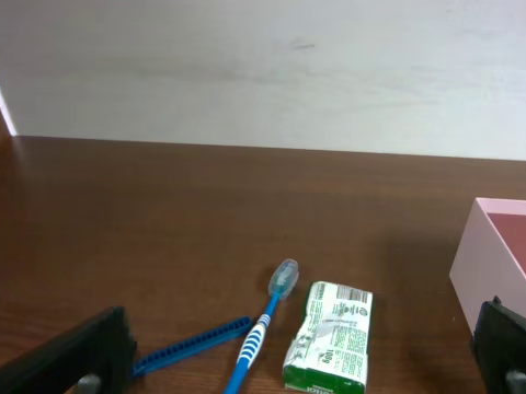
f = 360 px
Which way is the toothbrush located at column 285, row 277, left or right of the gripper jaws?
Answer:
Left
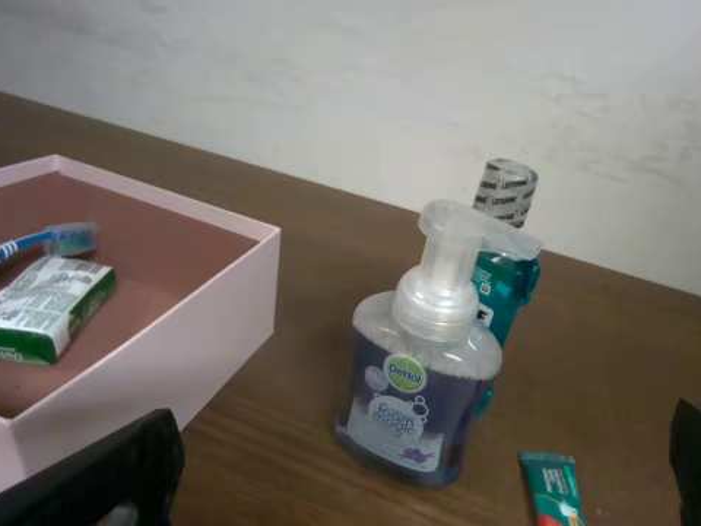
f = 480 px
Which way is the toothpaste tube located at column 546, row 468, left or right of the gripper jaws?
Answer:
Right
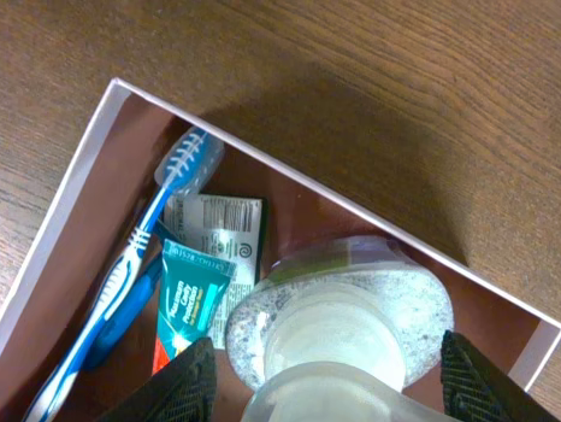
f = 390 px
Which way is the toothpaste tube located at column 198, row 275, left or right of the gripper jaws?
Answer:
Left
